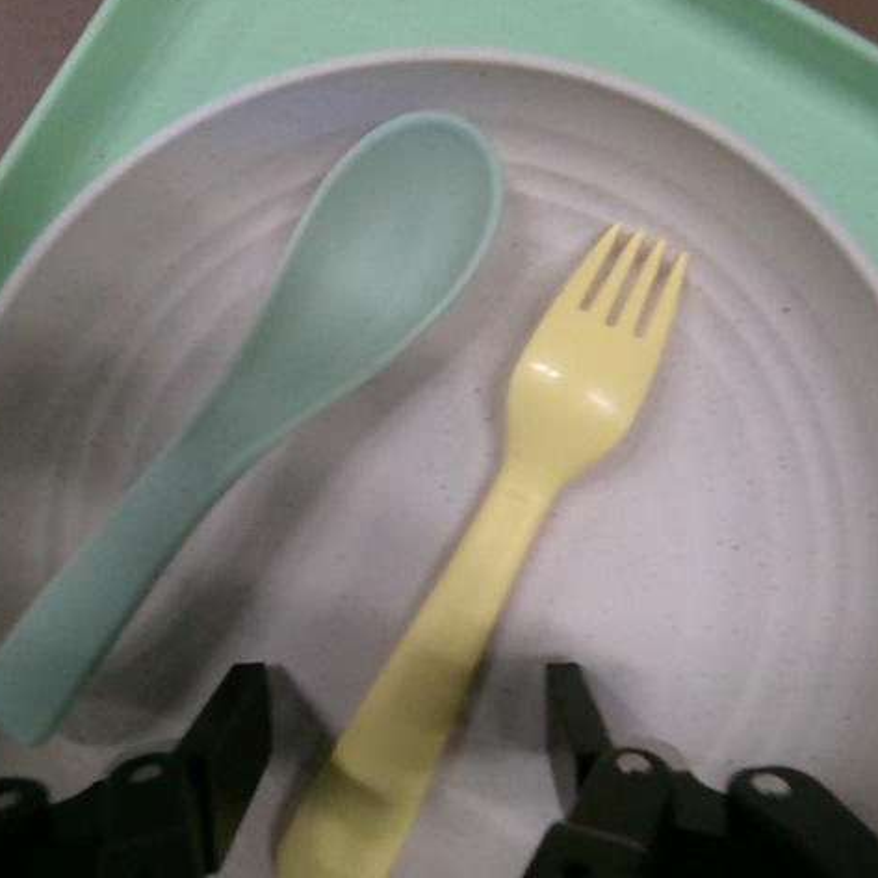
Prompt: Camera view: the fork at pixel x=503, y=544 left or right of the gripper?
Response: right

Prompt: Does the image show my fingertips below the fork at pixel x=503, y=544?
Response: yes

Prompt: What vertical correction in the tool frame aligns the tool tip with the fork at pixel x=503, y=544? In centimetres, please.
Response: 3.8 cm up

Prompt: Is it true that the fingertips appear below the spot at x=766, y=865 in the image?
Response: no

